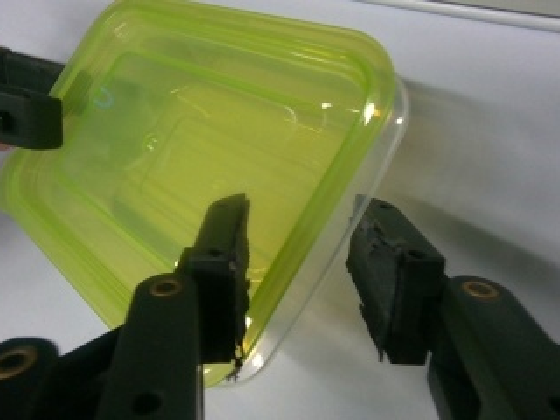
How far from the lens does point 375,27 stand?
0.165 meters

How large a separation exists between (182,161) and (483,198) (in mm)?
126

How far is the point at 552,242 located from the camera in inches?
4.57

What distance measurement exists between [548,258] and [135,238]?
156 millimetres

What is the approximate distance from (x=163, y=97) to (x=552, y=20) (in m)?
0.163

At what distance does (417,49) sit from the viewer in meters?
0.154

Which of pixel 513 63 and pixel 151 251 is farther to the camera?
pixel 151 251

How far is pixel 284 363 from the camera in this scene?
5.46 inches

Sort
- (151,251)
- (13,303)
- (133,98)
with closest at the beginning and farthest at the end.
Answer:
(151,251)
(133,98)
(13,303)

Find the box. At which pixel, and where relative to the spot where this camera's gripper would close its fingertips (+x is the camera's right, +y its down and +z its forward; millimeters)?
(181, 149), offset (-51, -36, 69)

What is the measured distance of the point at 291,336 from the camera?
14.1 cm

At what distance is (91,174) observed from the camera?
0.611 feet

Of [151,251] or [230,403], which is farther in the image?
[151,251]

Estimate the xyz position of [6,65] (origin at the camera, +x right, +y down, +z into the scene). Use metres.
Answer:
(-0.136, -0.072, 0.181)

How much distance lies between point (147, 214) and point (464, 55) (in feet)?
0.482

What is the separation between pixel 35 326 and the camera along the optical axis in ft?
0.661

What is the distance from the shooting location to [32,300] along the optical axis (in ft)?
0.687

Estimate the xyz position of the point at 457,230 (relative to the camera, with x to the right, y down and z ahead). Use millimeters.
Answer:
(58, 7, 128)
